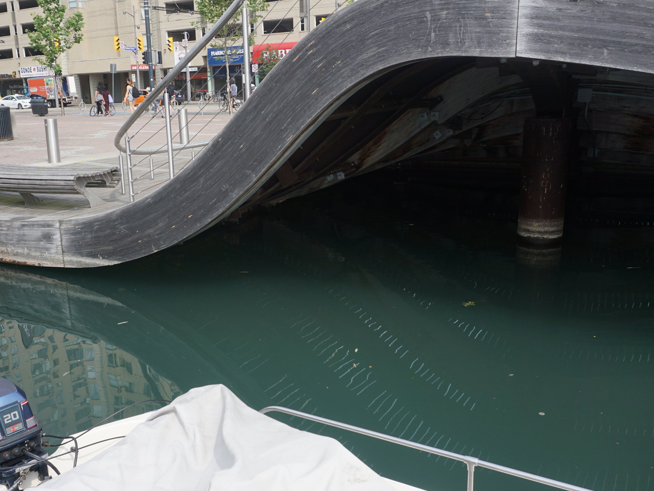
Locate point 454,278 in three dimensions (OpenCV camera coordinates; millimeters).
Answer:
(1771, 473, 9408)

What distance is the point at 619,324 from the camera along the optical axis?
7.60 metres

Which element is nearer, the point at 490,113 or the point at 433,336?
the point at 433,336

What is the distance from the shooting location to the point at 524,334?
24.0 ft

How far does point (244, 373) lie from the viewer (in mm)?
6427

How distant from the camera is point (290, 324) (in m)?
7.71

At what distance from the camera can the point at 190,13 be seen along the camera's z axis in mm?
52631

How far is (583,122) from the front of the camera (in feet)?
42.2

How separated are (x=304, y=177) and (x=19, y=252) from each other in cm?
447

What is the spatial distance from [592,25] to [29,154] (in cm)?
1340

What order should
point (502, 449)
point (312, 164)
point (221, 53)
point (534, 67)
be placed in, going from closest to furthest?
1. point (502, 449)
2. point (534, 67)
3. point (312, 164)
4. point (221, 53)

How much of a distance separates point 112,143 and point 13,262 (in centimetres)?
863

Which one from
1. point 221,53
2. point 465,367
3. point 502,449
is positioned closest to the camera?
point 502,449

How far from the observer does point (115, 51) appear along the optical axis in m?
58.6

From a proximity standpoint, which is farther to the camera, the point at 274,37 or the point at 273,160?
the point at 274,37

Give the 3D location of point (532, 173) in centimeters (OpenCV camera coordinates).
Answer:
(320, -112, 1071)

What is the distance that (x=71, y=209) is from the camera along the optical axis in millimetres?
9398

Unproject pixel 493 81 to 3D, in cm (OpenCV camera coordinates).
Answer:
(259, -255, 1070)

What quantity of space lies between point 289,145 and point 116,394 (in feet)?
10.2

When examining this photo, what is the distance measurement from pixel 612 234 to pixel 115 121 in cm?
2174

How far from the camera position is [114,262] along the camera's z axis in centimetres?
854

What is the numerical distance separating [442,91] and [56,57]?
136 ft

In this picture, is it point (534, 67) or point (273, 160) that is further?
point (534, 67)
